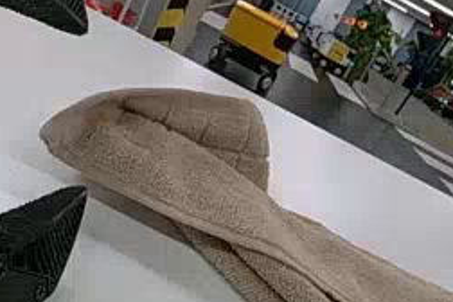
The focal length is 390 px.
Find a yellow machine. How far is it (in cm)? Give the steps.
Location: (259, 38)
Edge pixels: (223, 31), (282, 62)
Apparent span = sqrt((282 - 223)^2 + (62 - 31)^2) = 67 px
Actual span: about 68.9 cm
Depth = focal length * actual span / apparent span = 390 * 68.9 / 67 = 401.1 cm
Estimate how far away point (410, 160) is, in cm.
469.4
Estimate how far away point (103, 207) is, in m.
0.242
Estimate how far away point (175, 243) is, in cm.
24.1
